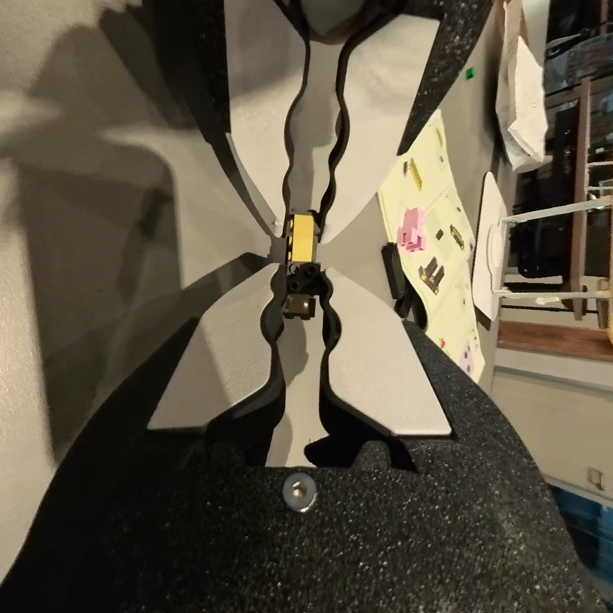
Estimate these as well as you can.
<question>How far does the camera sit from the surface at [553, 104] in metres?</question>
<answer>3.91 m</answer>
<question>How far off is the surface at [117, 105] from whoever took this picture in metres?</question>
<answer>0.11 m</answer>
<question>The surface at [492, 189] or the surface at [96, 271]: which one is farther away from the camera?</question>
<answer>The surface at [492, 189]</answer>
<question>What distance separates the surface at [553, 104] from the surface at [568, 446] in metres?</question>
<answer>4.36 m</answer>
<question>Say the depth of the surface at [568, 446]. Answer in metres.</question>
<answer>2.88 m</answer>
<question>i need the depth for the surface at [606, 544]
Answer in metres.</question>
<answer>2.72 m</answer>
<question>Is it more than 2 m from the camera to the surface at [563, 404]?</question>
<answer>Yep</answer>
